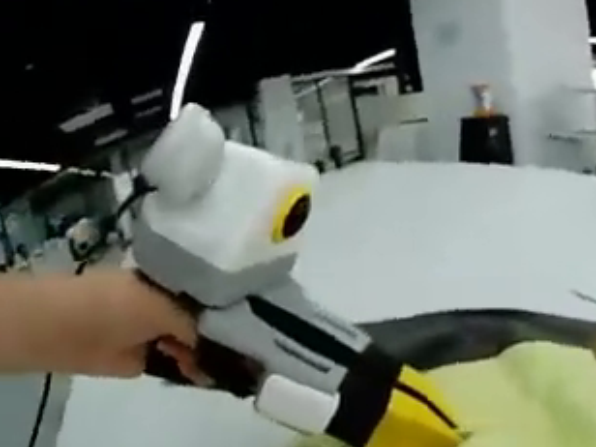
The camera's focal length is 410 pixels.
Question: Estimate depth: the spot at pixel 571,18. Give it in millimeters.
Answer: About 2478 millimeters

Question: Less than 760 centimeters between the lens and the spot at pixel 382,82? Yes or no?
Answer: Yes

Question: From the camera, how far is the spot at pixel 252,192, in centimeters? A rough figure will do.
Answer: About 17 centimeters

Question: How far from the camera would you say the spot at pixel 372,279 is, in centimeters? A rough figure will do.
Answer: About 50 centimeters

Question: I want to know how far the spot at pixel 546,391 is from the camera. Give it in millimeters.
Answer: About 215 millimeters

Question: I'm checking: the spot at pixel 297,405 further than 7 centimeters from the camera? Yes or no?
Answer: Yes

